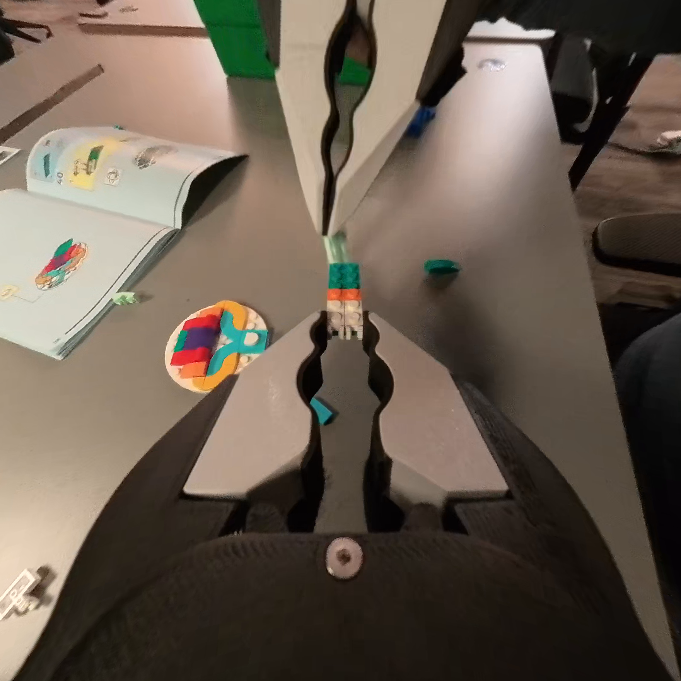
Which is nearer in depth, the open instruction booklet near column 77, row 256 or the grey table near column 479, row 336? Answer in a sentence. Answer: The grey table is nearer the lens.
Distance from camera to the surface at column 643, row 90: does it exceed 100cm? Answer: yep
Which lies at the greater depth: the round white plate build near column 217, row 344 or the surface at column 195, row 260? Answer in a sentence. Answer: The surface at column 195, row 260 is more distant.
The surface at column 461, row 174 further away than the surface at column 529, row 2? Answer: yep
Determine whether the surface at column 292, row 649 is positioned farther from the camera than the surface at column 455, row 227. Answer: nope
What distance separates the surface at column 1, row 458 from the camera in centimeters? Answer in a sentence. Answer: I'd say 17cm.
